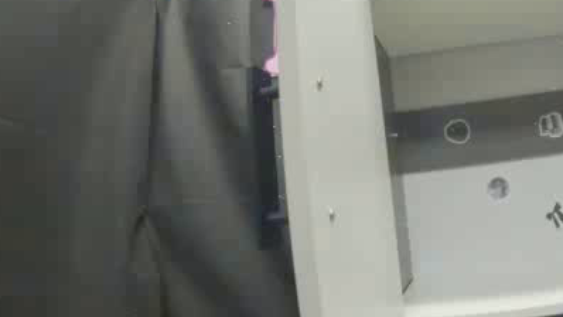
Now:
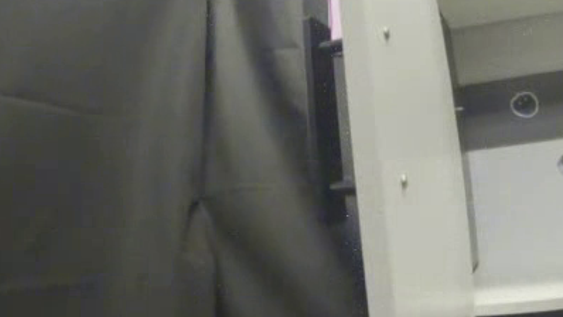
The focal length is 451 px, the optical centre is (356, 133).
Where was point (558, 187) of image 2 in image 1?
[487, 209]
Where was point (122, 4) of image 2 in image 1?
[75, 19]
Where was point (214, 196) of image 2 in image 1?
[159, 210]
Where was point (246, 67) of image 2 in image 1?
[192, 84]
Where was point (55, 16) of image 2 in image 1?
[11, 30]
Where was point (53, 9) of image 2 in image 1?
[9, 22]
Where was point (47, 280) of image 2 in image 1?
[1, 292]
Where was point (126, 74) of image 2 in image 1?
[76, 89]
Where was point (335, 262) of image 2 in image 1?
[276, 277]
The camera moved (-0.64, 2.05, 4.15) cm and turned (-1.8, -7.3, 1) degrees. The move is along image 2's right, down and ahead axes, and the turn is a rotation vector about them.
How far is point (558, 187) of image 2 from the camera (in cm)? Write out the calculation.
In image 1: (487, 209)
Lens distortion: too large to triangulate
Depth: about 67.4 cm
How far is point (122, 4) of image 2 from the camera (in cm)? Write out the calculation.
In image 1: (75, 19)
Lens distortion: too large to triangulate
Depth: about 100.9 cm
